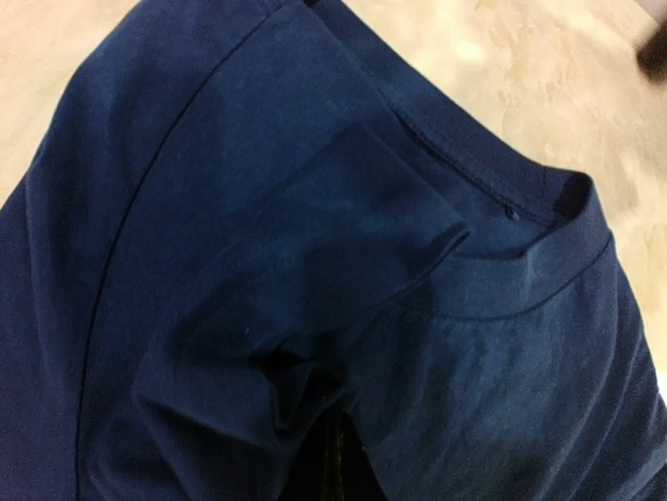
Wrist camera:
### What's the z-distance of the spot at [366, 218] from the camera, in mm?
103 mm

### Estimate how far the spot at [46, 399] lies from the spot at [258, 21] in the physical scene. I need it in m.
0.16 m

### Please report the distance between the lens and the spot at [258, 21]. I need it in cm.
11 cm

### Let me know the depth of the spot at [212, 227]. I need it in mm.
106 mm

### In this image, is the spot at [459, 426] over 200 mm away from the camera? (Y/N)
N

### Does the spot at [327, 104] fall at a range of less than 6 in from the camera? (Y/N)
Y

